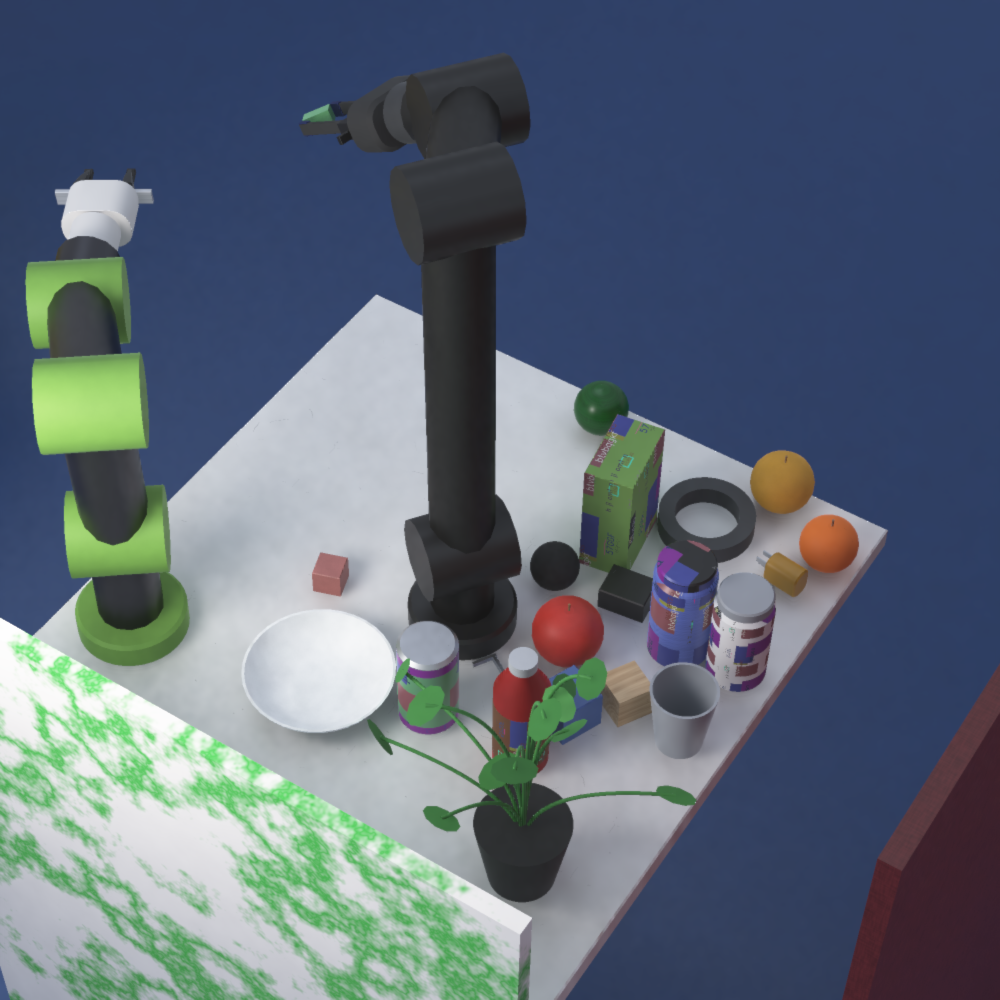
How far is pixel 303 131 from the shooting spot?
2522 mm

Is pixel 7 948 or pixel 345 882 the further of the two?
pixel 7 948

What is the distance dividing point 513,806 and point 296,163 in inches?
87.13

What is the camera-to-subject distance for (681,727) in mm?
2358

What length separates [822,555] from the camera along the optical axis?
255.1 centimetres

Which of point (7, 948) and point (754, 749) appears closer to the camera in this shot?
point (7, 948)

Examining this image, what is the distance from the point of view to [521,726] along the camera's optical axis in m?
2.327

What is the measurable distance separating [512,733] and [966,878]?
1.701ft

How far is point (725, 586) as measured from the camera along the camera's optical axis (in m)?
2.401

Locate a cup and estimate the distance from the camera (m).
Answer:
(682,708), 2.433 m

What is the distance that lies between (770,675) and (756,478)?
25.4 cm

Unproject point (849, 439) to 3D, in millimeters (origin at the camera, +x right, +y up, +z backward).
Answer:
(582, 101, -3752)

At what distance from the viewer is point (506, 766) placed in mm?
2040

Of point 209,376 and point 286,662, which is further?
point 209,376

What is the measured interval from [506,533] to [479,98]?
1.536 feet

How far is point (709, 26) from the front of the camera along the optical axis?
4.507 meters

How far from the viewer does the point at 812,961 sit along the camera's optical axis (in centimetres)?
309.2

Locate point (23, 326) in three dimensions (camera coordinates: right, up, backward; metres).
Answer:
(-0.827, 0.301, -3.908)
